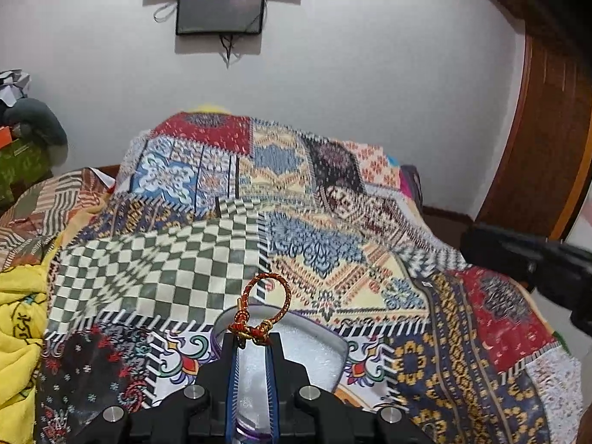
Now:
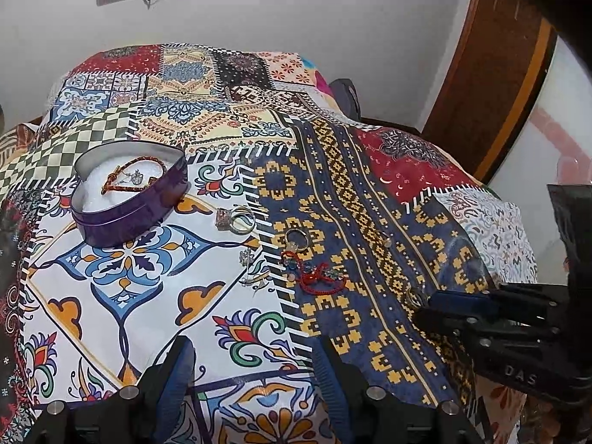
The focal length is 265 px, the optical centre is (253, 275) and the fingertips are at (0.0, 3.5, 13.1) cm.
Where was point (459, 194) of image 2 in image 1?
[542, 361]
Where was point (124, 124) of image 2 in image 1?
[253, 260]
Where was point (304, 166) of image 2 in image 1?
[432, 342]
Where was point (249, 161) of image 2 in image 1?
[390, 341]
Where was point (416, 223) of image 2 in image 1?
[508, 395]
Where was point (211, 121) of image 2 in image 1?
[352, 280]
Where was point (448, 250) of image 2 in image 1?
[528, 421]
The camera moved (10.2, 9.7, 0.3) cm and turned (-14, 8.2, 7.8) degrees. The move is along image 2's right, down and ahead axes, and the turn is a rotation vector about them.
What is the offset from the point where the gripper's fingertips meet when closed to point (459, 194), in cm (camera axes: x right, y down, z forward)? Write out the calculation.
In image 1: (542, 361)
Lens distortion: too large to triangulate
Estimated depth ≈ 20.6 cm
Right of the camera ≈ 21.7 cm
Down from the camera ≈ -8.5 cm
From the fingertips = (right, down, depth) - fingertips = (21.7, -8.5, 20.6) - (0.0, 3.5, 13.1) = (21.7, -12.0, 7.5) cm
Between the fingers? no
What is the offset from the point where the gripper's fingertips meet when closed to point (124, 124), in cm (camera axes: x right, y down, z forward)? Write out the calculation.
In image 1: (253, 260)
Lens distortion: too large to triangulate
Estimated depth ≈ 23.3 cm
Right of the camera ≈ -14.4 cm
Down from the camera ≈ -16.7 cm
From the fingertips = (right, down, depth) - fingertips = (-14.4, -16.7, 23.3) - (0.0, 3.5, 13.1) = (-14.4, -20.2, 10.2) cm
Between the fingers? no
